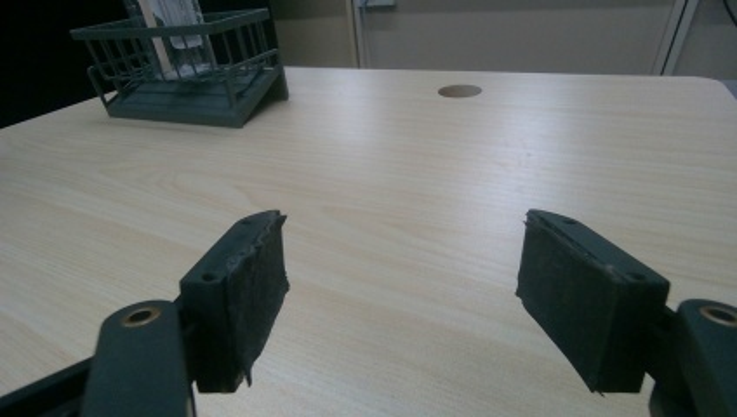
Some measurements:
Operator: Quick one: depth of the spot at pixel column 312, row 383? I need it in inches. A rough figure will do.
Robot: 6 inches
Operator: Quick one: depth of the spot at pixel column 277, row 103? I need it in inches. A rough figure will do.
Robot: 19 inches
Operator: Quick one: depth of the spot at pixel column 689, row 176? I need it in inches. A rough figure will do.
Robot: 10 inches
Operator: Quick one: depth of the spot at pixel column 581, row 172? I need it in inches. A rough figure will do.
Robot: 11 inches
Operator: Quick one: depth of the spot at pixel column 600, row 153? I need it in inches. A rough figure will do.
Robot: 12 inches
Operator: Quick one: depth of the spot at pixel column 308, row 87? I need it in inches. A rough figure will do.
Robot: 20 inches
